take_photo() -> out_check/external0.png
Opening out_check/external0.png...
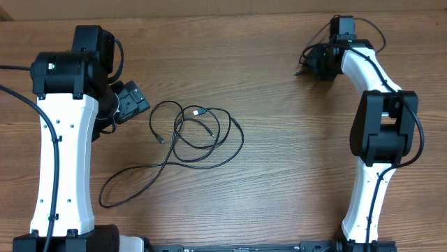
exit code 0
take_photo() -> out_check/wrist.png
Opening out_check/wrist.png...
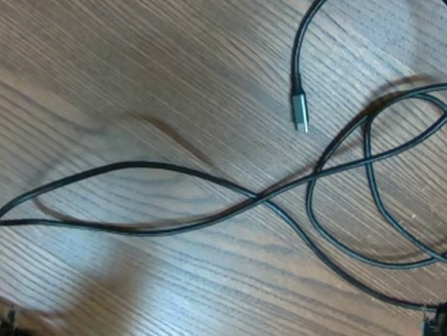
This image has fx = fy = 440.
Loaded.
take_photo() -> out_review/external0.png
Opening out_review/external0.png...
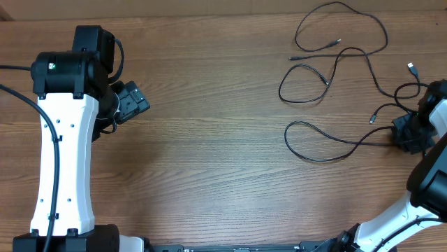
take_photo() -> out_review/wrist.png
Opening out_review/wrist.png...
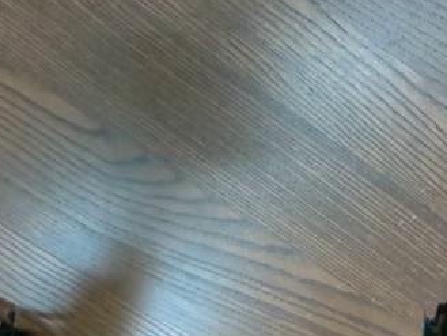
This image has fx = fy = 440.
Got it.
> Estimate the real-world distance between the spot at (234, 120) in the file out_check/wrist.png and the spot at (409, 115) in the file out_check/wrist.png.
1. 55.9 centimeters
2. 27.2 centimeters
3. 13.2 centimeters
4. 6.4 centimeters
3
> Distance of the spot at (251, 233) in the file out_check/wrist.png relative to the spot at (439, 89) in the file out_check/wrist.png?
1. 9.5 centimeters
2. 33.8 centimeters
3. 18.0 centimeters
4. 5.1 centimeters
3
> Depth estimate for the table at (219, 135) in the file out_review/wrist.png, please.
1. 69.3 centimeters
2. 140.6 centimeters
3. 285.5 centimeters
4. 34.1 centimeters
4
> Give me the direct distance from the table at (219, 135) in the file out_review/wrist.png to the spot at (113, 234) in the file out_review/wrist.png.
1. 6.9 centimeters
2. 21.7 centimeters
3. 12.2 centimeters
3
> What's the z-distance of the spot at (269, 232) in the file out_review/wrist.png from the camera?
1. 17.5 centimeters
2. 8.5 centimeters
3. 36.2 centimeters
3
